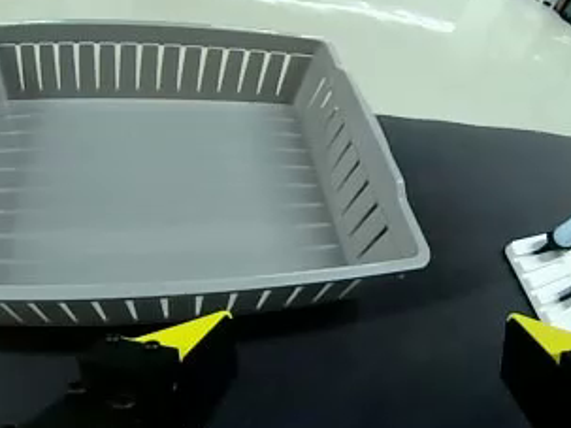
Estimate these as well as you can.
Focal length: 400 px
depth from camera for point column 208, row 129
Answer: 0.37 m
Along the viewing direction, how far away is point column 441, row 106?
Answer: 1.87 m
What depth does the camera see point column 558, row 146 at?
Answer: 0.53 m
